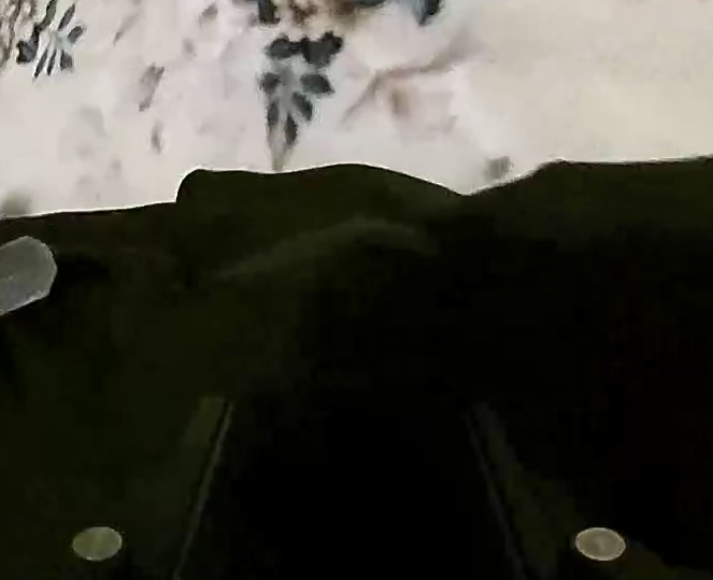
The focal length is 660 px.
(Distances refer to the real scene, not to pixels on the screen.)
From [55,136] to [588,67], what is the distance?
30.2 cm

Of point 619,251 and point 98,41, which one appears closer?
point 619,251

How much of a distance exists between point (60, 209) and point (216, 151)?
0.125 m

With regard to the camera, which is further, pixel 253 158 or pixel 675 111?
pixel 253 158

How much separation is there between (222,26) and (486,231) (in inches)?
6.89

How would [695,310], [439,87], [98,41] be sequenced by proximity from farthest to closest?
[98,41], [439,87], [695,310]

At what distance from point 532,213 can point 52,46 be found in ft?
1.135

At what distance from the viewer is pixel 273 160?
0.248m

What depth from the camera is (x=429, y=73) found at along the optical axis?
0.693ft

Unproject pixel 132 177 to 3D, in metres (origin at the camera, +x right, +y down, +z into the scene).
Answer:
(-0.107, -0.053, 0.300)

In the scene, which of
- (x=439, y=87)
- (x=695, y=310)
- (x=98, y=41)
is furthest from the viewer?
(x=98, y=41)

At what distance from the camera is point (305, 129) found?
0.790 feet

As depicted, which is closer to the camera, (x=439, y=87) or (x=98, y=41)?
(x=439, y=87)

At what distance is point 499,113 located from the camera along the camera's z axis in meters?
0.195

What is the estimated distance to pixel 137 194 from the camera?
29.6cm

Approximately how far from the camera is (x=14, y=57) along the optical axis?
1.339ft

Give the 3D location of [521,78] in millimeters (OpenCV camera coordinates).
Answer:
(51, -64, 191)

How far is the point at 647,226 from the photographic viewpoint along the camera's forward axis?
15.6 cm

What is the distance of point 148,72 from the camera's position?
0.305 meters

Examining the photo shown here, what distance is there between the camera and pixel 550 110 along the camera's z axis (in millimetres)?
185

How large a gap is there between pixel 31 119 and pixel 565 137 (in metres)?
0.336

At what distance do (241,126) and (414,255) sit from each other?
0.123m

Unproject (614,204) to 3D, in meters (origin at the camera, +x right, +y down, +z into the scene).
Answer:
(0.067, -0.021, 0.161)
